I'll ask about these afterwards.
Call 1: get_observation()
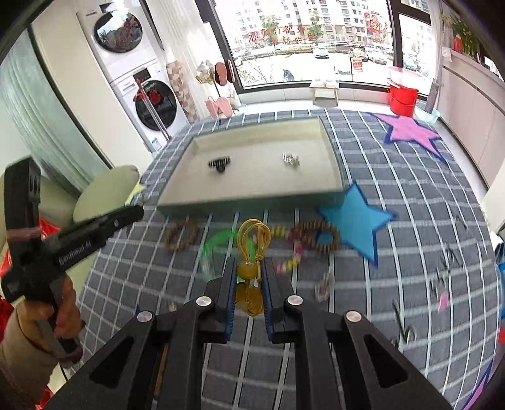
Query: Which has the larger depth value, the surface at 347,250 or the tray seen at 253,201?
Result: The tray seen at 253,201.
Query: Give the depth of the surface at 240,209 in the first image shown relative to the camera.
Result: 27.7 centimeters.
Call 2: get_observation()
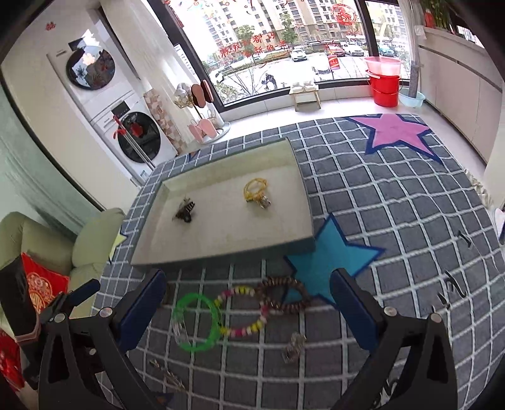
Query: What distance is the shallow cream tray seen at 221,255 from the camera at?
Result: 22.4 centimeters.
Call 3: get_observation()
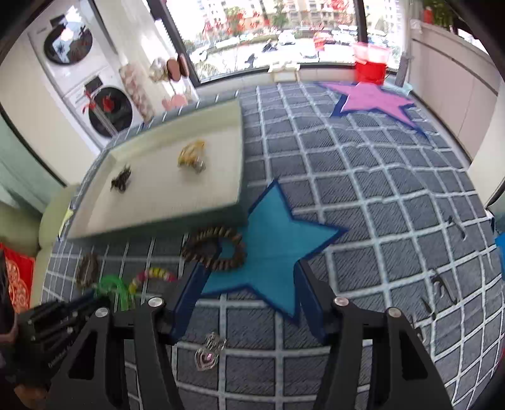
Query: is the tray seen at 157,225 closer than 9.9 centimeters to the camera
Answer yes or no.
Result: No.
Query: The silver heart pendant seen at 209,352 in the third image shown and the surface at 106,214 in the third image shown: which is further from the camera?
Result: The surface at 106,214 in the third image shown.
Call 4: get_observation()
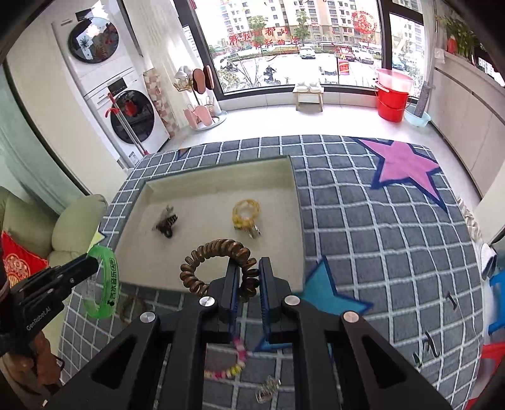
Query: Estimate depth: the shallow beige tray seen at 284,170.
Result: 30.0 centimeters.
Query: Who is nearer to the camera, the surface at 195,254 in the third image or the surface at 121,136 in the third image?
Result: The surface at 195,254 in the third image.
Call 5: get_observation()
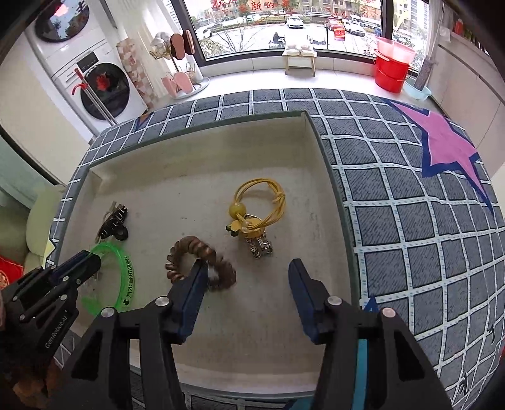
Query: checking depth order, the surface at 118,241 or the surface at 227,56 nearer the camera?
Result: The surface at 118,241.
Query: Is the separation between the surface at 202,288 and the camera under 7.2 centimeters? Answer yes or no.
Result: No.
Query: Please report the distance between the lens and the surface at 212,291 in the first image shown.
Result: 8.3 centimeters.
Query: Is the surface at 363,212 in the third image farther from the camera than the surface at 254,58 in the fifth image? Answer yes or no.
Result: No.
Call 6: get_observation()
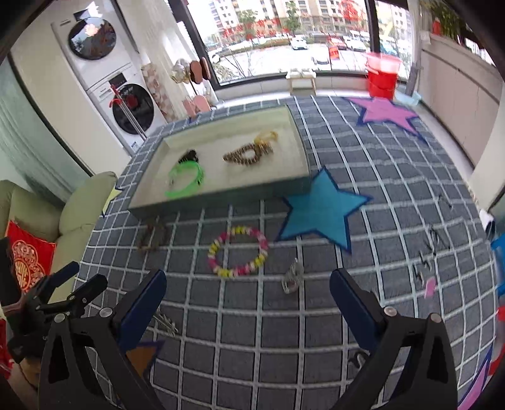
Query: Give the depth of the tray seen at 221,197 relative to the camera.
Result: 25.3 centimeters.
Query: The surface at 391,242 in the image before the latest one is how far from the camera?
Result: 12.1 centimeters.
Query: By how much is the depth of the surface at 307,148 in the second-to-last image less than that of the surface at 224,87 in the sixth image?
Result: 160.0 centimeters.
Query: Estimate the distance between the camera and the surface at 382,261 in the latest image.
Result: 17.0 centimeters.
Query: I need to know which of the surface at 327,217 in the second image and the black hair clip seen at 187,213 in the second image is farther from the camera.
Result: The black hair clip seen at 187,213 in the second image.
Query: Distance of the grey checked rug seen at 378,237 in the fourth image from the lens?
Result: 21.2 centimeters.
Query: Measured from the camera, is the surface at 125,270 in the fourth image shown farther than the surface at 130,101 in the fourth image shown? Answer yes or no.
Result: No.
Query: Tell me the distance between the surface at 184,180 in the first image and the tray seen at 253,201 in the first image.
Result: 17.9 centimeters.
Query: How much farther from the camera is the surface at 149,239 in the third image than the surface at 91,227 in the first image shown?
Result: 6.8 centimeters.
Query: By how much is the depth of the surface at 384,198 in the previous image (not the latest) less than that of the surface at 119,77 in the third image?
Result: 98.7 centimeters.
